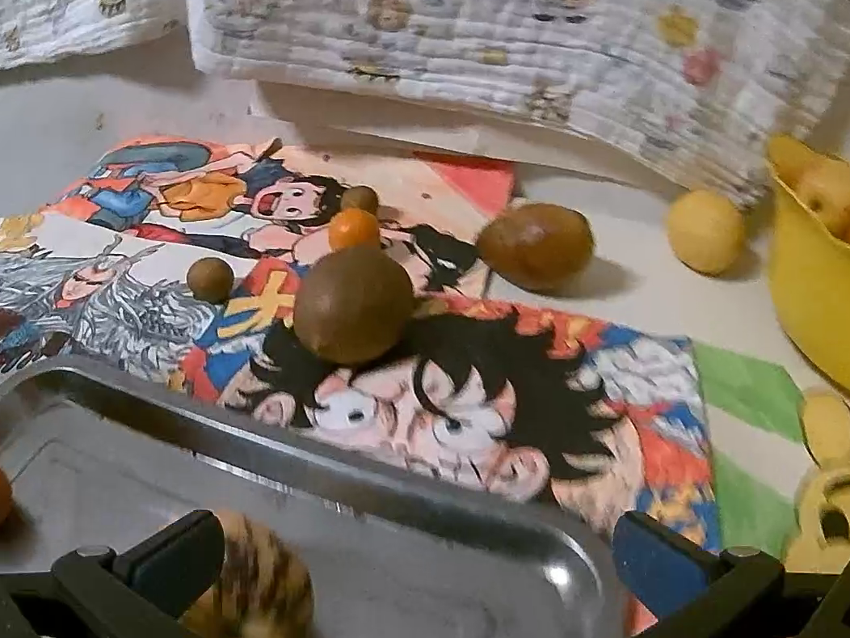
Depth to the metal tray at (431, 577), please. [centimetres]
Roughly 21.5 cm from the viewpoint.

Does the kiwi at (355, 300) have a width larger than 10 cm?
No.

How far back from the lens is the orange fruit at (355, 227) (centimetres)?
Approximately 35.8 cm.

